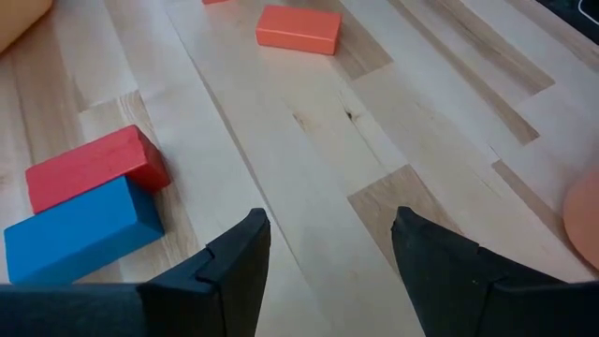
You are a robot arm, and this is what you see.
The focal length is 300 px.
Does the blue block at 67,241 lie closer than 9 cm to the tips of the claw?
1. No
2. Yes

1.

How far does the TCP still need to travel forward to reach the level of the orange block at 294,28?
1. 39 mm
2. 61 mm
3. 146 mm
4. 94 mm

3.

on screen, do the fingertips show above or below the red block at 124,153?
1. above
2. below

2.

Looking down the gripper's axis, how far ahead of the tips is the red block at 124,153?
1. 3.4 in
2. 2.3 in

2.

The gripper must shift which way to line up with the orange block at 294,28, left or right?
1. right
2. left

2.

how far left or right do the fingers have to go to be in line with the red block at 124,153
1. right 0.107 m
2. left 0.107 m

2.

